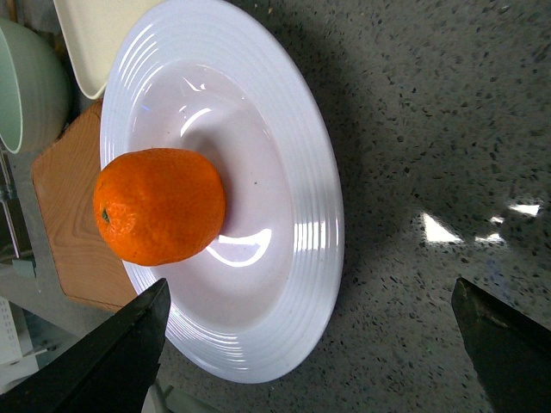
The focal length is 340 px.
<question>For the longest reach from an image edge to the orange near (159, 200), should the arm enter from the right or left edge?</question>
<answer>Right</answer>
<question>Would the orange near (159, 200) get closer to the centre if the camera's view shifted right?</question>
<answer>No</answer>
